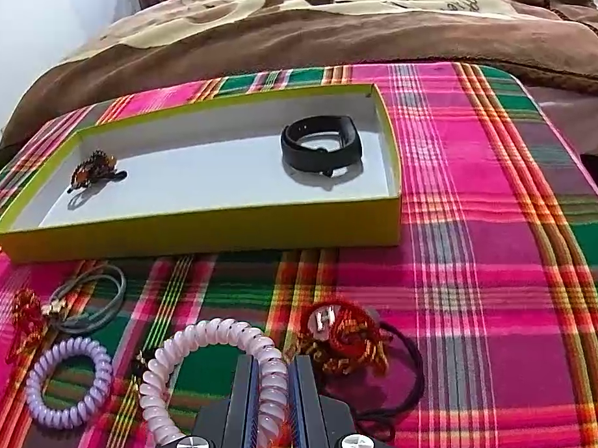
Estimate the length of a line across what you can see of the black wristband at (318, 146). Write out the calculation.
Real size ≈ 5.3 cm
Edges: (281, 146), (361, 146)
Size in pixels = 361 - 281 = 80 px
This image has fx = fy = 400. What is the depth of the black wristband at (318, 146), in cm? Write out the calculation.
Distance = focal length · real size / size in pixels = 400 · 5.3 / 80 = 26.5 cm
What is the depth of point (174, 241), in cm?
22.3
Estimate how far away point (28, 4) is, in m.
1.36
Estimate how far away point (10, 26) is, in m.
1.29
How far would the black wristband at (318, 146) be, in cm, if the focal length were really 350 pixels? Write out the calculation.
Distance = focal length · real size / size in pixels = 350 · 5.3 / 80 = 23.2 cm
